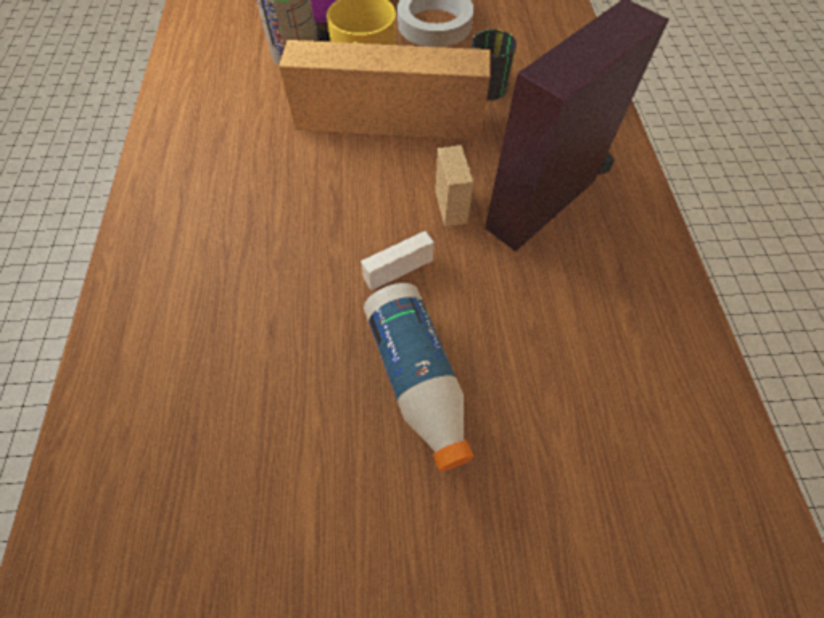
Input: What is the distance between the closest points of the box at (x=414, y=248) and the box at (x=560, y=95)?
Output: 0.071 metres
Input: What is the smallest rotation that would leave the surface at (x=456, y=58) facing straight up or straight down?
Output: 0°
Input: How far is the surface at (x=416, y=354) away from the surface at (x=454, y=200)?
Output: 0.182 metres
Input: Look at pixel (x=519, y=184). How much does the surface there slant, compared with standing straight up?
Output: 0°
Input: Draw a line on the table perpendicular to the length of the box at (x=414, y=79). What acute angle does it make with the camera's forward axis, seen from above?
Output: 4°
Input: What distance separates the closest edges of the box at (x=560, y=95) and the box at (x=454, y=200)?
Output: 0.020 metres
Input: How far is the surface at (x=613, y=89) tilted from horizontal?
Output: 90°
